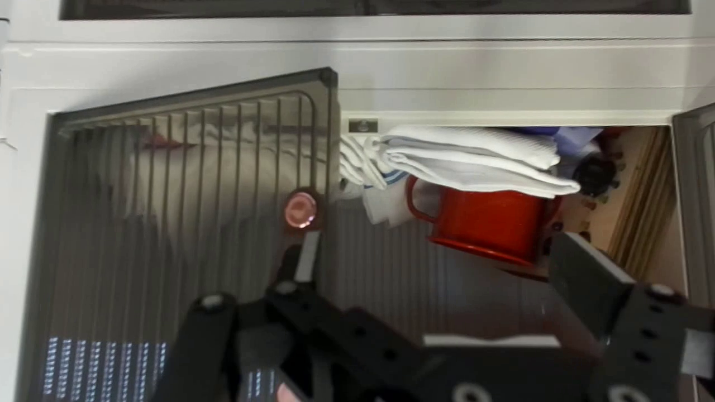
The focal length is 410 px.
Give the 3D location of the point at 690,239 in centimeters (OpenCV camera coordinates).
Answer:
(19.1, 2.2, 23.4)

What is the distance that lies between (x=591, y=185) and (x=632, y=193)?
0.024 meters

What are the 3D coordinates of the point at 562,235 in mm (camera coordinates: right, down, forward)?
(74, 12, 147)

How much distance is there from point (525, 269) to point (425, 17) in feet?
0.729

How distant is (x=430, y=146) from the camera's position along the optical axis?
278 millimetres

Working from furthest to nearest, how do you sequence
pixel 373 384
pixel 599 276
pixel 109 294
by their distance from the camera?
pixel 109 294 > pixel 599 276 > pixel 373 384

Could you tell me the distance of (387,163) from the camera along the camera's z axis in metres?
0.291

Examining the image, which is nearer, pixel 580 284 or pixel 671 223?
pixel 580 284

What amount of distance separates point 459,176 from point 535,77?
7.8cm

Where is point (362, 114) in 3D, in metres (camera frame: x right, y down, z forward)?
(0.004, -0.052, 0.244)

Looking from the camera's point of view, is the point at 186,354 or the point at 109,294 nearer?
the point at 186,354

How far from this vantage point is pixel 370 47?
24.7 centimetres

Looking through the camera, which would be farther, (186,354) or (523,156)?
(523,156)

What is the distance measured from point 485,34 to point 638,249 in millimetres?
166

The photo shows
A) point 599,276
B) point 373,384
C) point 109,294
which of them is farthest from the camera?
point 109,294

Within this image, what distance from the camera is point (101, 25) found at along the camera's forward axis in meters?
0.253

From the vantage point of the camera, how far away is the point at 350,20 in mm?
249

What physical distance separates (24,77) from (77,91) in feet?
0.113

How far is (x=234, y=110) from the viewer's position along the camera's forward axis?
22.3cm

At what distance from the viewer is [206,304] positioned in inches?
4.14

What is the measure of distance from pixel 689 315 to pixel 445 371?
83mm

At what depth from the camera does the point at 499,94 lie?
0.798ft

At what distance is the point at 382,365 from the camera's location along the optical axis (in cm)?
8.2
